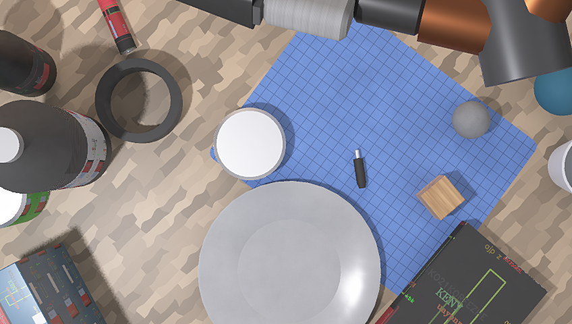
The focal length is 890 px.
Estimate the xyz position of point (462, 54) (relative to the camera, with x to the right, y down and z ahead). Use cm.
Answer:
(21.4, -13.1, 107.7)

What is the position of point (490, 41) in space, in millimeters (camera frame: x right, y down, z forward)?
(146, -86, 633)

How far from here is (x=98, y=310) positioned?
3.451 ft

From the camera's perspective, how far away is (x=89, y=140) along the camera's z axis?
3.015 ft

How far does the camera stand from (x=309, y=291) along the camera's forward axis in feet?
3.496

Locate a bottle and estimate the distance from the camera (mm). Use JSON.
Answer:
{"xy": [50, 148], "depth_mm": 801}

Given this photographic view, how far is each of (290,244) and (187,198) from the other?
13.6cm

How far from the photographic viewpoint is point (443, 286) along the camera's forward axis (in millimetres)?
1048

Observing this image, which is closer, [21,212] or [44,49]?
[21,212]

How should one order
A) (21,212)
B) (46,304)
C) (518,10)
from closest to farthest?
(518,10), (46,304), (21,212)

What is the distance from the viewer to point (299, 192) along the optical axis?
1054 millimetres

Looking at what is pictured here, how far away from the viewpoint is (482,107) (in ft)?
3.413

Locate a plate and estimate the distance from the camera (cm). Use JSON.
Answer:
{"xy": [289, 259], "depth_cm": 106.5}

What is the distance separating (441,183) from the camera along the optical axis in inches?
40.87

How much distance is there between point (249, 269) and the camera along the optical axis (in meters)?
1.063

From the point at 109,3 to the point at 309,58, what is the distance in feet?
0.806

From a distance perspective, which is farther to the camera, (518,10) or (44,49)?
(44,49)

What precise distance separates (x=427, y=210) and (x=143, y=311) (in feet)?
1.191

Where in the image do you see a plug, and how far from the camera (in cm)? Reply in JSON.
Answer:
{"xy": [359, 170], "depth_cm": 106.1}

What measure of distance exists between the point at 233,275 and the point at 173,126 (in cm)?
19.1
